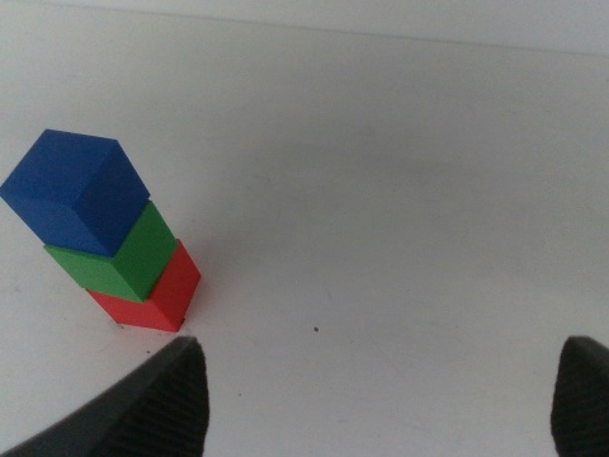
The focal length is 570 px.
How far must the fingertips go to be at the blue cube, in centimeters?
About 24.9 centimeters from the blue cube.
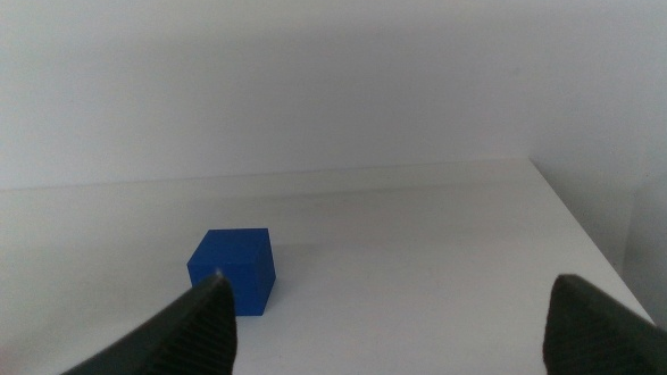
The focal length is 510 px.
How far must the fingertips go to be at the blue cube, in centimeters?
About 30.4 centimeters from the blue cube.
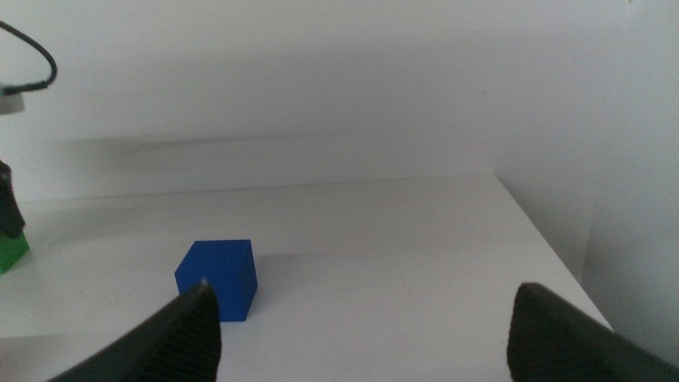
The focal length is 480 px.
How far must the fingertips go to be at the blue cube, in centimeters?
About 30.3 centimeters from the blue cube.
